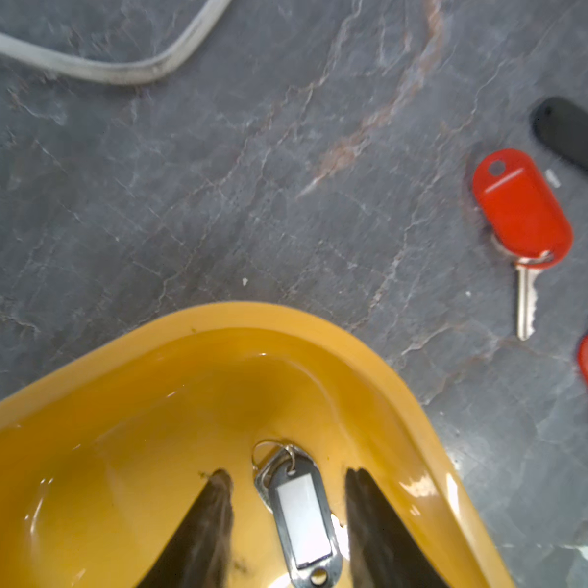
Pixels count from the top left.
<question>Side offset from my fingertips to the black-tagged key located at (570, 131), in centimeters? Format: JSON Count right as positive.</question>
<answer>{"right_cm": 12.5}</answer>
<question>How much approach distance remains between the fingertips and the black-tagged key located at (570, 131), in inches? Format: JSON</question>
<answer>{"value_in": 3.9}</answer>
